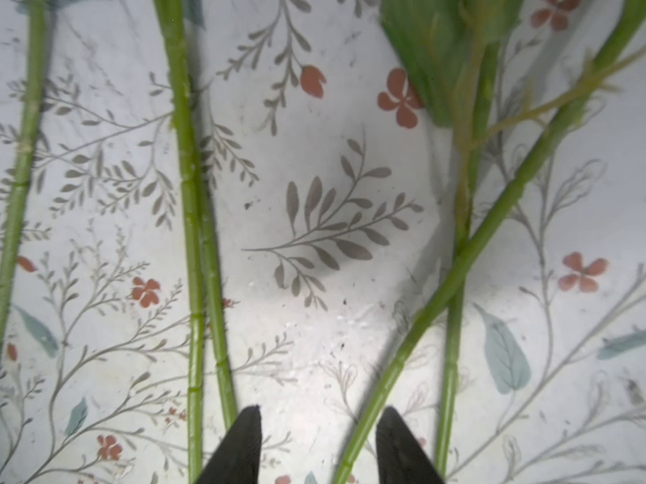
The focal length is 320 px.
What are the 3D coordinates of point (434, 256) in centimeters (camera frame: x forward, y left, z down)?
(11.2, -4.0, 0.5)

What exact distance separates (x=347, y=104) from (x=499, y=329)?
0.301 ft

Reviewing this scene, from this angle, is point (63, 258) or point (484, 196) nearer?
point (484, 196)

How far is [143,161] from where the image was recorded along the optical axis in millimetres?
126

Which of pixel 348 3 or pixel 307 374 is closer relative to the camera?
pixel 348 3

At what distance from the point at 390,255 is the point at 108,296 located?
0.127 metres

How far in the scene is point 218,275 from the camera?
5.04 inches

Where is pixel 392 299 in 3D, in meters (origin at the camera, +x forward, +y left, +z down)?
(0.118, -0.026, 0.020)

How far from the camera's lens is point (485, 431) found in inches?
4.82

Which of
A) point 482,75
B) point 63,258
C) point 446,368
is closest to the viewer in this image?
point 482,75

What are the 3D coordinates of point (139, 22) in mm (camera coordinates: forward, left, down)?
(115, 67, -75)

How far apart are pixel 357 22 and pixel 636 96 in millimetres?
85

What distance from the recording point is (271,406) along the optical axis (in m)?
0.139

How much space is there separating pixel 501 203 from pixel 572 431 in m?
0.085

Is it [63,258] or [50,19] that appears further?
[63,258]

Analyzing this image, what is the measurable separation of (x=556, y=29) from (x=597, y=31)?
0.011 meters

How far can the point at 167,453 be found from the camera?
15.6cm

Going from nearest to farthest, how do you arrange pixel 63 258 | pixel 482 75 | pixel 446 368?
pixel 482 75 → pixel 446 368 → pixel 63 258

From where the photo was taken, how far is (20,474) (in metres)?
0.182

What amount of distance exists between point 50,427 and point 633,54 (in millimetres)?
287

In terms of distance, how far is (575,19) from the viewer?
9.2 cm

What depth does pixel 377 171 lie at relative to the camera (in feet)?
0.361

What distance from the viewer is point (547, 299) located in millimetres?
108
